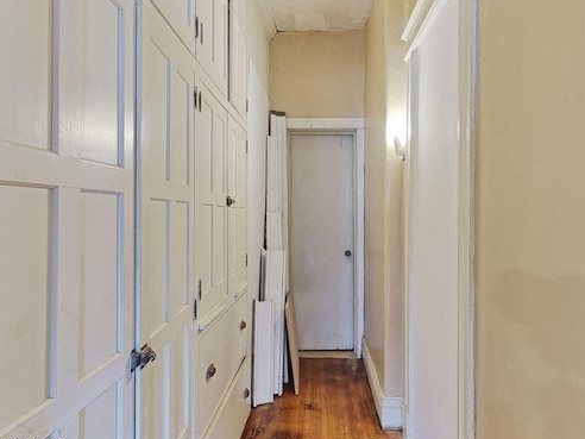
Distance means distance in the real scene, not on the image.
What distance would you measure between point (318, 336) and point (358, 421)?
1.32m

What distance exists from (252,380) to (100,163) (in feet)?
7.32

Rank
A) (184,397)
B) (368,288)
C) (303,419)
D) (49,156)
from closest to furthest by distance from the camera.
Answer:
1. (49,156)
2. (184,397)
3. (303,419)
4. (368,288)

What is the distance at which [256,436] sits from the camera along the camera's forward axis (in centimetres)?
239

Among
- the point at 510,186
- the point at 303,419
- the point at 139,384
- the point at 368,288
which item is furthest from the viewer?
the point at 368,288

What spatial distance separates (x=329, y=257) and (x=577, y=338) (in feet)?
10.3

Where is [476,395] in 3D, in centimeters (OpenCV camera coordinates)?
(52, 49, 110)

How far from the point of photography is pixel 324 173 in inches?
150

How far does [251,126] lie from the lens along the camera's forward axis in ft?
8.99

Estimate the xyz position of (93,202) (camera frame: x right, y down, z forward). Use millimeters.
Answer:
(-421, -36, 867)

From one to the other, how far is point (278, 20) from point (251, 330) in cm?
253

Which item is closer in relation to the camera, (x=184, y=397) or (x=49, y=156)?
(x=49, y=156)

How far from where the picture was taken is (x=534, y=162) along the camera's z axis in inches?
31.5

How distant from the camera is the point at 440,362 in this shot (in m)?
1.57

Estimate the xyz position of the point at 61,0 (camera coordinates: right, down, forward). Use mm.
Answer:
(-413, -393, 731)

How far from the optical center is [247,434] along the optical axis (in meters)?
2.40

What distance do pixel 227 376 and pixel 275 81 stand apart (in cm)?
256

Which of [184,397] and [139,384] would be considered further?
[184,397]

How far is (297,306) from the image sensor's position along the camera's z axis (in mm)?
3834

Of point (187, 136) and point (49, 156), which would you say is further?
point (187, 136)

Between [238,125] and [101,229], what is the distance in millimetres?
1592

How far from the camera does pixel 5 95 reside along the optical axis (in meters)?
0.61

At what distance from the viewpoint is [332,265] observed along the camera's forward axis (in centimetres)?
381
